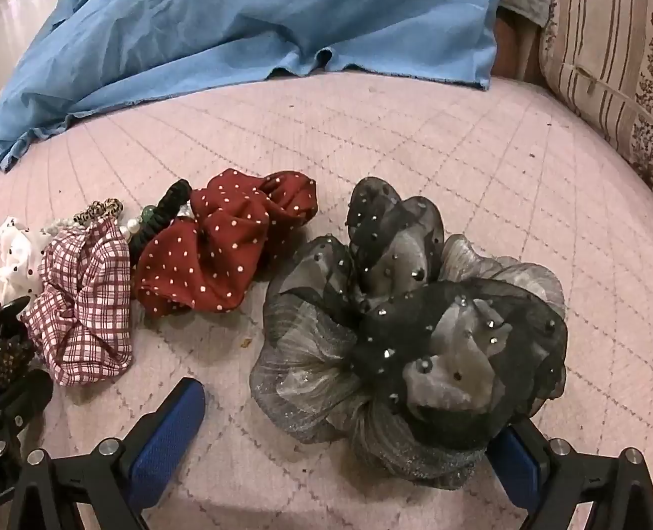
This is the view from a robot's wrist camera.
Prompt: Find the depth of the point at column 507, row 95. In millimetres, please.
Response: 307

Prompt: Is the point at column 165, row 86 in front of the point at column 211, row 284, as seen from the camera?
Response: no

Prompt: Please report the distance between the lens and the point at column 232, row 133. In millimetres, please.
Response: 225

Prompt: How much distance lies between the point at column 507, row 95 and the point at column 232, row 133, point to point? In millimetres, please.
Response: 341

Prompt: depth from camera for the point at column 351, row 326
In millimetres, please.
Response: 84

